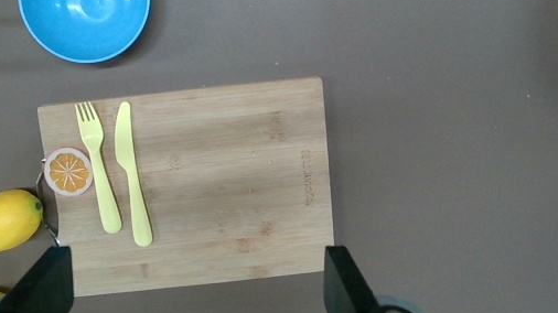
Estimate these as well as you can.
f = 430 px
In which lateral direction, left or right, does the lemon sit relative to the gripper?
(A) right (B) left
B
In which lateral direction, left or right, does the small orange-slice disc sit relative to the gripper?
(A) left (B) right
A
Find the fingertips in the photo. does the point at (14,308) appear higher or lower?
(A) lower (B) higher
A
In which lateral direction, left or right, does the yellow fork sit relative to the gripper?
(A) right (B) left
B
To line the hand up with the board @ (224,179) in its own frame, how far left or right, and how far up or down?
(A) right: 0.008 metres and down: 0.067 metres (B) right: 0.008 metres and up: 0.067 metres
A
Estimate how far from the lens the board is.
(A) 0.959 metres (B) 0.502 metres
B
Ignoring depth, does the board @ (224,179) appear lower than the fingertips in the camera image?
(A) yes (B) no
B
